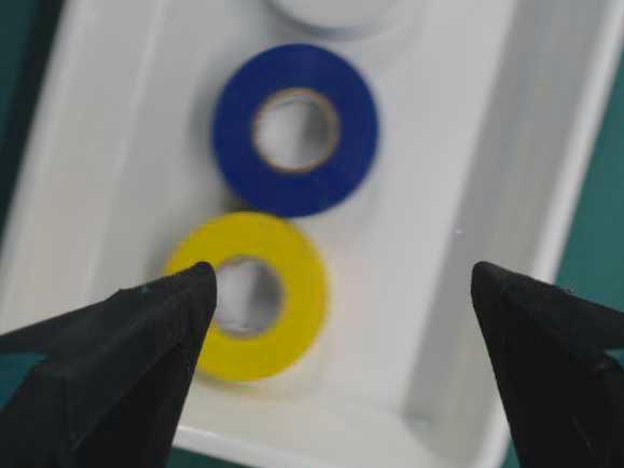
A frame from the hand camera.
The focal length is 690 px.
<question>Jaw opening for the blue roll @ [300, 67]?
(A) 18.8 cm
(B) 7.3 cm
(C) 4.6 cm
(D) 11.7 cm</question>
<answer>B</answer>
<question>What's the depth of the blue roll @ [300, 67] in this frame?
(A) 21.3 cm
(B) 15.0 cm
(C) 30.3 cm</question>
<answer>C</answer>
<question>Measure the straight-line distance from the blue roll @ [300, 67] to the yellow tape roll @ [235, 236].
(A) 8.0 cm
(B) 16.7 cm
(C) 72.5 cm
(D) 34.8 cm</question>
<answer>A</answer>
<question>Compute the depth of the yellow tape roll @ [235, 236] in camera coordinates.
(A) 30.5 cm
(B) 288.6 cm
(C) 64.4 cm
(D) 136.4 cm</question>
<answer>A</answer>
